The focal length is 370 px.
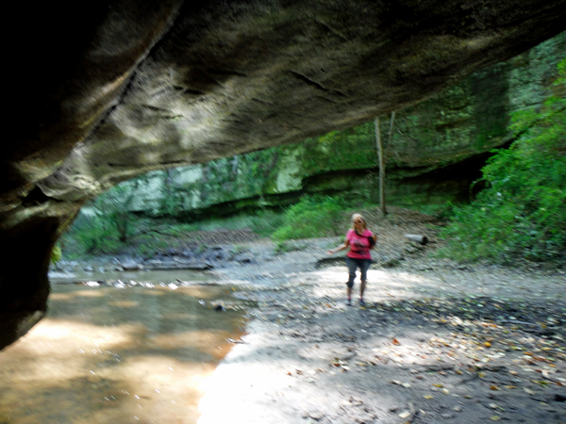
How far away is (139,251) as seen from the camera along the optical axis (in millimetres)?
18672

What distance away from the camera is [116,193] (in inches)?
858

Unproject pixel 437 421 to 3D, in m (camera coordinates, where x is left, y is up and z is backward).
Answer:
(-1.41, -1.93, -3.43)

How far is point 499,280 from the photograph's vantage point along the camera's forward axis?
8.79 meters

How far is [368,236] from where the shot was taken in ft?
23.2

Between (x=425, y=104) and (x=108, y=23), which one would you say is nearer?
(x=108, y=23)

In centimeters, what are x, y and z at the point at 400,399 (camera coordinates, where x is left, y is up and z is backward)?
(-122, -195, -388)

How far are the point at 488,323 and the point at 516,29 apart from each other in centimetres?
469

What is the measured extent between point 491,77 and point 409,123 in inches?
155

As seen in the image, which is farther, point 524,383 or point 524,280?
point 524,280

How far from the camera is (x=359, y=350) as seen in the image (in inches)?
209

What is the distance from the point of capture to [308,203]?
19.5 metres

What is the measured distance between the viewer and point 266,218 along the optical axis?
72.3 feet

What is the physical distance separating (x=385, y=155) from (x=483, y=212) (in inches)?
207

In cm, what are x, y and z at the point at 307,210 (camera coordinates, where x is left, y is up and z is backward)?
(-120, 7, -1867)

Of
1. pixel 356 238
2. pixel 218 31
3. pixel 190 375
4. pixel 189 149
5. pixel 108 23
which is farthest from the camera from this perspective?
pixel 356 238

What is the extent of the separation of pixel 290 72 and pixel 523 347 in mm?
4689

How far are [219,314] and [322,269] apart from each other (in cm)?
498

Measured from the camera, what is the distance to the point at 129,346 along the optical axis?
5.98 meters

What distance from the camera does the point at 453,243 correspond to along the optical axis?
12500 millimetres

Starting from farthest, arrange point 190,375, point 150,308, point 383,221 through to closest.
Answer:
1. point 383,221
2. point 150,308
3. point 190,375

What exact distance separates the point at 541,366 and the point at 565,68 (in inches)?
326
